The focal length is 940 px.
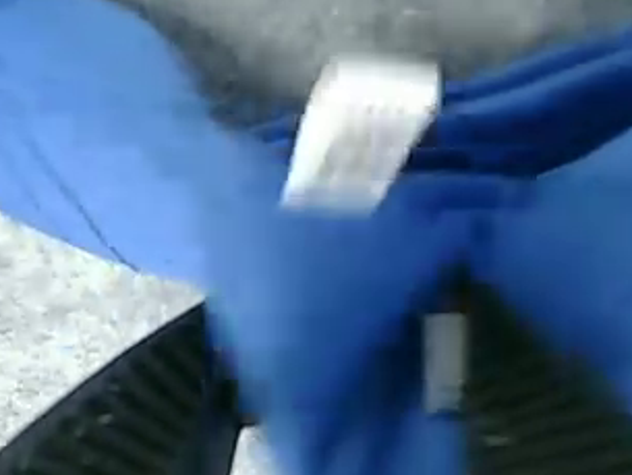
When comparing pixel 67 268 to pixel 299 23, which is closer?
pixel 299 23

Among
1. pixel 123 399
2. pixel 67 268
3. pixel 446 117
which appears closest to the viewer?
pixel 123 399

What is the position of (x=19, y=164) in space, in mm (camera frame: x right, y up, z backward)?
(-38, 9, -121)

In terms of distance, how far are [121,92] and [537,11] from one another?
55 mm

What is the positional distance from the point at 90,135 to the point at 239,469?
0.314ft

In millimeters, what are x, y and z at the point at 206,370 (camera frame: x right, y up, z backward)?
(-13, -15, -111)

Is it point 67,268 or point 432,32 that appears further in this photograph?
point 67,268

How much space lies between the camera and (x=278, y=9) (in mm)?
119

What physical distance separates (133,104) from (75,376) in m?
0.071

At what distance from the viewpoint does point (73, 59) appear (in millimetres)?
112

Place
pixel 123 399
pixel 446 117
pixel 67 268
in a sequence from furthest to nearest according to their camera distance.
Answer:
pixel 67 268 > pixel 446 117 > pixel 123 399

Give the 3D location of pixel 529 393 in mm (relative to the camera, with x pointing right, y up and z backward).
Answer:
(23, -16, -102)

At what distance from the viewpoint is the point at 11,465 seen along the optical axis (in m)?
0.093

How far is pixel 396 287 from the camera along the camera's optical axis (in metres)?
0.123

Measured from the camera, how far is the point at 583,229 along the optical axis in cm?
12.7

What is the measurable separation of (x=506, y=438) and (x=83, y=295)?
82mm

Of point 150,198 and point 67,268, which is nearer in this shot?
point 150,198

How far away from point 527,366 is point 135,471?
0.144ft

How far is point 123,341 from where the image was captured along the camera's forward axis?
0.533 feet

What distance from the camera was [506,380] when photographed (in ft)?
0.343

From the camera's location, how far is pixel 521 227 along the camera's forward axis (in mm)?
129

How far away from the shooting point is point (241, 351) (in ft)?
0.386
